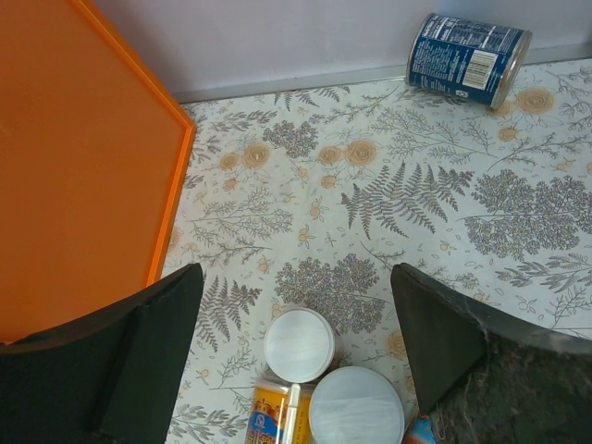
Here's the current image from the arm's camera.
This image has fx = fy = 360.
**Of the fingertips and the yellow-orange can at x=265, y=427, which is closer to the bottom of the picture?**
the yellow-orange can at x=265, y=427

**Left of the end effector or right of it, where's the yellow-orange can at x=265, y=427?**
left

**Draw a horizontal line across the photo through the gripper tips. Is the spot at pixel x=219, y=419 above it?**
no

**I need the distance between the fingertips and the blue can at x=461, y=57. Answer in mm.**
around 367 mm

